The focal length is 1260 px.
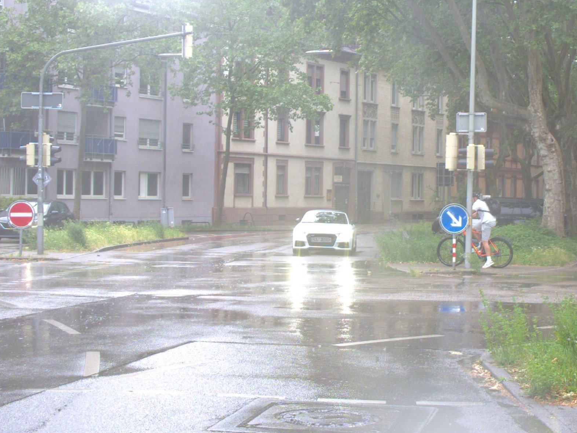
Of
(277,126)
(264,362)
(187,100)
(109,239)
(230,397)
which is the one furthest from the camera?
(277,126)

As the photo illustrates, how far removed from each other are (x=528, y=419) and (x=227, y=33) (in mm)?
58986

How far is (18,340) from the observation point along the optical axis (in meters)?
29.8

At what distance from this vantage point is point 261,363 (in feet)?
36.4

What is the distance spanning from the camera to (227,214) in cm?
6788

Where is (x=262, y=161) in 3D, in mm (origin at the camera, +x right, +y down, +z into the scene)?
(-1599, -3317, 76016)

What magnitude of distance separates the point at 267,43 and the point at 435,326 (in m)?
39.4

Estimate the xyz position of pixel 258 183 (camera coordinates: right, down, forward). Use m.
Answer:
(-1.81, -2.02, 76.30)

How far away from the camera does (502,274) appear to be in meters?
27.3

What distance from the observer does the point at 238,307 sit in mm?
16148

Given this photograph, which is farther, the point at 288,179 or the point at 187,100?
the point at 288,179

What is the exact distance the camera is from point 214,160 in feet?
236

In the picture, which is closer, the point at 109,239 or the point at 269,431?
the point at 269,431

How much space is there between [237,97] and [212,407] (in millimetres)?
55973

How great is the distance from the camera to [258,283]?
841 inches

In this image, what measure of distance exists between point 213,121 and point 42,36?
786 inches

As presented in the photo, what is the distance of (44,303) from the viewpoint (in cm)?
3007

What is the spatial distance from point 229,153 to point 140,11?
16944 mm

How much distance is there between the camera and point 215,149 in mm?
72168

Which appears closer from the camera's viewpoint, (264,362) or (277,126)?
(264,362)

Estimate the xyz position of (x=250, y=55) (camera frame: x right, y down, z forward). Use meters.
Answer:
(-1.88, -7.94, 62.62)

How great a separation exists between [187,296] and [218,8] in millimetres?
50052

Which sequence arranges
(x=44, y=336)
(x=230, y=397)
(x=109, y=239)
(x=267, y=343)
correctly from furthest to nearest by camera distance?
(x=109, y=239), (x=44, y=336), (x=267, y=343), (x=230, y=397)
